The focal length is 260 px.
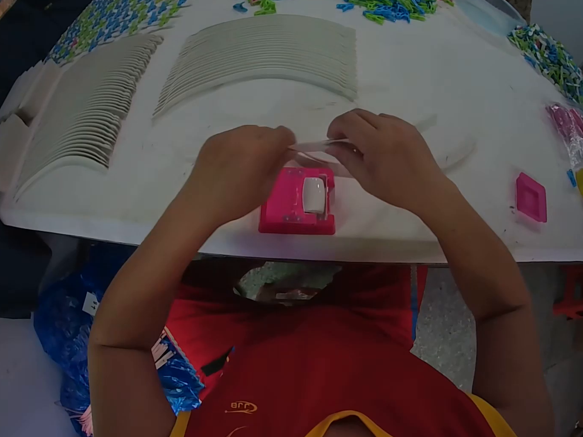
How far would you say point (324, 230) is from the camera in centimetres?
38.1

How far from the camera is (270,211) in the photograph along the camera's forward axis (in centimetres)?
37.2

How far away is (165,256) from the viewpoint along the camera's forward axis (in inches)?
9.49

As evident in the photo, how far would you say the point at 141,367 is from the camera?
233 mm

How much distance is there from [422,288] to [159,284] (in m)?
0.525

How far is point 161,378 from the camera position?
0.830 meters

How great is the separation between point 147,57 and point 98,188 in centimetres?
35.5

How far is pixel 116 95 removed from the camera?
45.3 centimetres

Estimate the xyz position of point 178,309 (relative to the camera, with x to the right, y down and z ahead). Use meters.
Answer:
(-0.246, 0.200, 0.508)

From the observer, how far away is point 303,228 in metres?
0.374

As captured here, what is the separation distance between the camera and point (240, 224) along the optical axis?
38.7 centimetres

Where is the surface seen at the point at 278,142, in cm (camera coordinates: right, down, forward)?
(-1.3, -7.7, 25.8)

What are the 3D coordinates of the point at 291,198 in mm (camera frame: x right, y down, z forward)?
(0, -29, 377)

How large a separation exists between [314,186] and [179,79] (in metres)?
0.373

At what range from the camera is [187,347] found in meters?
0.476
